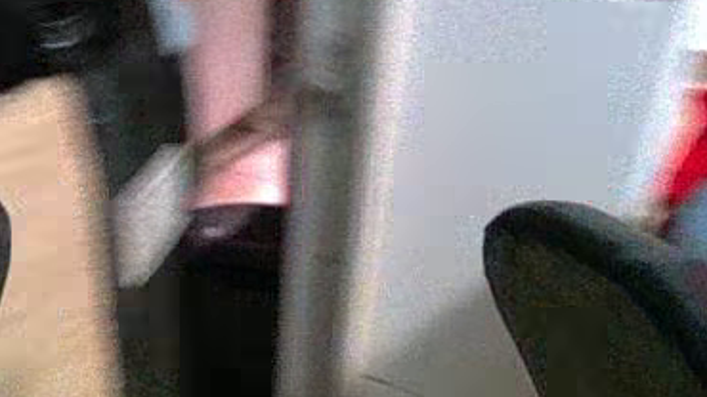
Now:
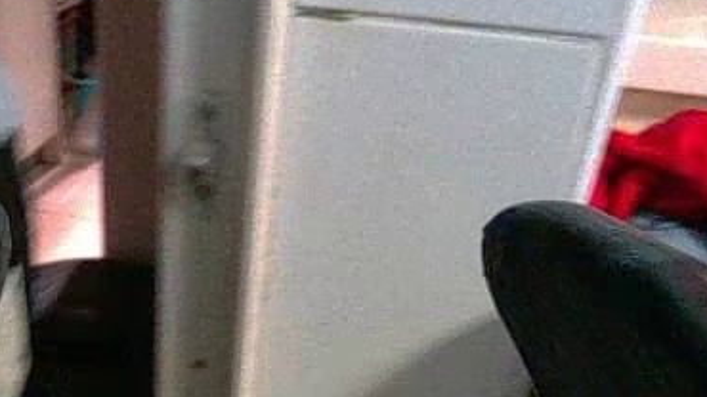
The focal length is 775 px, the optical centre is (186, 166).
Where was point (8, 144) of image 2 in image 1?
[173, 57]
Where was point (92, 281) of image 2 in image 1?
[261, 222]
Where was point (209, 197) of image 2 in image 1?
[340, 119]
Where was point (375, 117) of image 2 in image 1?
[474, 59]
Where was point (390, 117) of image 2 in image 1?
[487, 60]
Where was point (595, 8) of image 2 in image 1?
out of view
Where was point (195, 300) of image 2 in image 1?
[321, 205]
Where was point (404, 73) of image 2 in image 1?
[498, 23]
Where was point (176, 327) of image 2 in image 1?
[305, 226]
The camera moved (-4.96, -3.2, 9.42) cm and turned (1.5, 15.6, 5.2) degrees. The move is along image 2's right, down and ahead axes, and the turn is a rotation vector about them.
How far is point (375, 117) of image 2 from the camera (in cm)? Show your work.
Match in image 1: (474, 59)
Lens distortion: small
Without the rotation = (474, 59) rotated by (-1.5, -15.6, -5.2) degrees = (241, 70)
Parallax in x = 241 - 375 = -134 px
Pixels from centre = 241 - 186 = 55 px
Depth = (focal length · move right - pixels from centre · move ahead) / parallax = (775 · (-4.96) - 55 · 9.42) / (-134) = (-3844 - 518.1) / (-134) = -4362.1 / (-134) = 32.6 cm
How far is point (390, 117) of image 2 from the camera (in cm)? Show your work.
Match in image 1: (487, 60)
Lens distortion: small
Without the rotation = (487, 60) rotated by (-1.5, -15.6, -5.2) degrees = (253, 71)
Parallax in x = 253 - 390 = -137 px
Pixels from centre = 253 - 186 = 67 px
Depth = (focal length · move right - pixels from centre · move ahead) / parallax = (775 · (-4.96) - 67 · 9.42) / (-137) = (-3844 - 631.14) / (-137) = -4475.14 / (-137) = 32.7 cm
